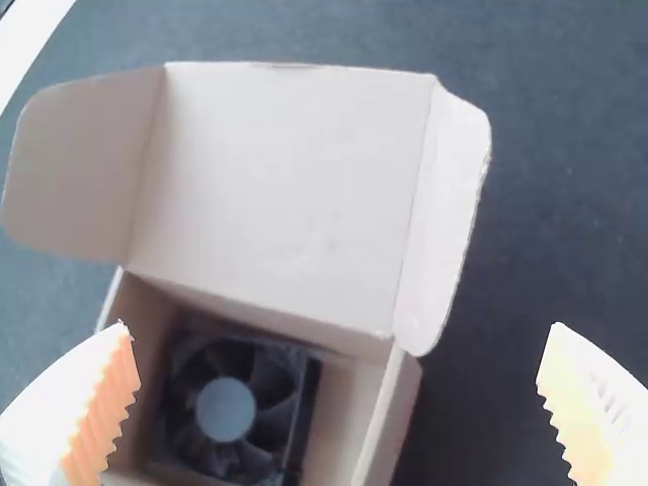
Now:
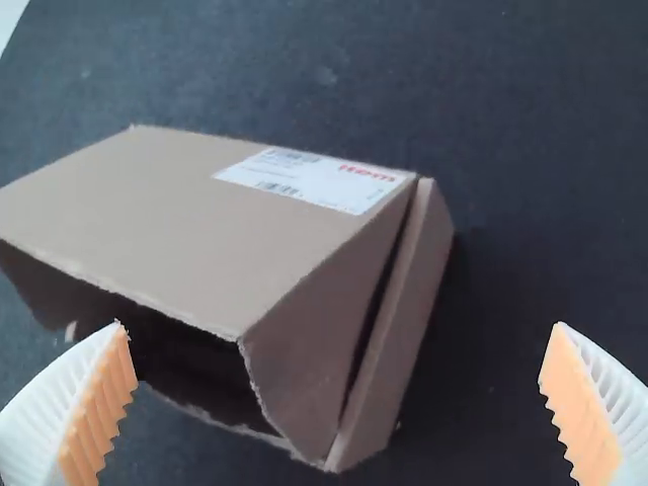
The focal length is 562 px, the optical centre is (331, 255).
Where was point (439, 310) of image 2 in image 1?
[409, 451]
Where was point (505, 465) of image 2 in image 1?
out of view
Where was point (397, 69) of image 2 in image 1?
hidden
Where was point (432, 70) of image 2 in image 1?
hidden
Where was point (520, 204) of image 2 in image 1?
[487, 355]
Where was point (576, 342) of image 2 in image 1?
on the gripper
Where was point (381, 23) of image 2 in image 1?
hidden
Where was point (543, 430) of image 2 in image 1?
out of view
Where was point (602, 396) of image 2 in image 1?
on the gripper
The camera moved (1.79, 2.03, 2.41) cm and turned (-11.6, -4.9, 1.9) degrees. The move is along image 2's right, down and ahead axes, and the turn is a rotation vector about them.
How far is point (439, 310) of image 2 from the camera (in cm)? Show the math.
Same point in image 1: (409, 451)
Lens distortion: too large to triangulate
Depth by eye ≈ 30.7 cm
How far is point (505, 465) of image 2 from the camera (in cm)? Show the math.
Same point in image 1: out of view, so can't triangulate
Depth by eye ≈ 27.6 cm
